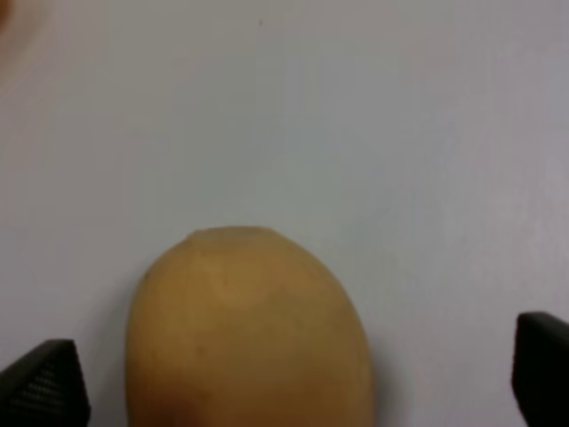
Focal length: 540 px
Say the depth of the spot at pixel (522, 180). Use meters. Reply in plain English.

Around 0.157 metres.

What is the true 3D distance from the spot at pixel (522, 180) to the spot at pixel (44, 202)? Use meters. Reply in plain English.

Estimated: 0.136 metres.

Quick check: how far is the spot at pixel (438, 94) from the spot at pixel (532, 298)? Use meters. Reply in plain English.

My estimate is 0.064 metres.

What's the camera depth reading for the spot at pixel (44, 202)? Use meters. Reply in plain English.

Maybe 0.153 metres.

